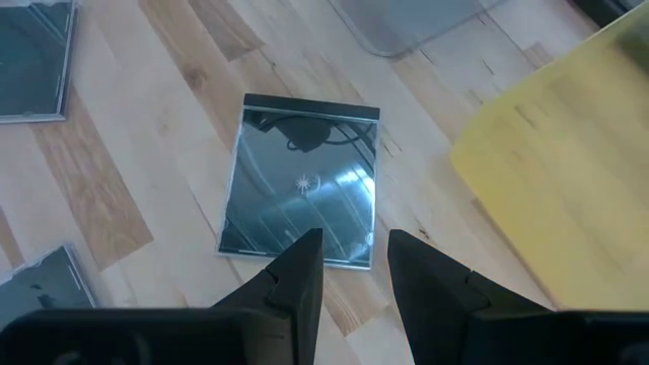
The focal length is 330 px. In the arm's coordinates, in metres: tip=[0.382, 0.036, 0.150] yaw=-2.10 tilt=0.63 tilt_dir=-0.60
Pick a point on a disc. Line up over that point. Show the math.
Disc: at (302, 188)
Spot straight below the gripper: (328, 262)
Gap right in the picture ≈ -0.022 m
Gap up in the picture ≈ 0.062 m
Picture right, in the arm's axes = (cos(yaw), sin(yaw)) = (cos(-2.10), sin(-2.10)) = (-0.505, -0.863)
Picture up, in the arm's axes = (-sin(yaw), cos(yaw)) = (0.863, -0.505)
Move = gap right × picture right + gap up × picture up = -0.022 × (-0.505, -0.863) + 0.062 × (0.863, -0.505) = (0.065, -0.012) m
Goal = tip + move = (0.382, 0.036) + (0.065, -0.012) = (0.447, 0.024) m
Length of the move = √(0.065² + (-0.012)²) = 0.066 m
Already lined up (within 0.02 m)? 0.066 ≥ 0.02, so no
